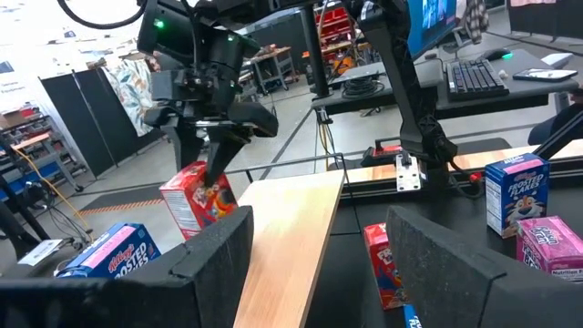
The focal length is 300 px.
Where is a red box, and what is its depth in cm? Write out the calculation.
Position in the image: (199, 204)
Edges: (171, 212), (226, 179)
Span in pixels = √((226 − 171)² + (212 − 179)²) = 64 px
Actual span ≈ 8.0 cm
Distance = focal length × actual span ÷ span in pixels = 300 × 8.0 ÷ 64 = 37.5 cm
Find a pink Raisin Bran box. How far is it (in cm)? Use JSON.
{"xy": [549, 245], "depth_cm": 30.5}
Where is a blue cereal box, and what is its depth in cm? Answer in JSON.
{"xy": [516, 176], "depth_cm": 43.6}
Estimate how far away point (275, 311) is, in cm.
30.3
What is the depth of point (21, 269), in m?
2.454
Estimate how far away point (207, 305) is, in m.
0.063
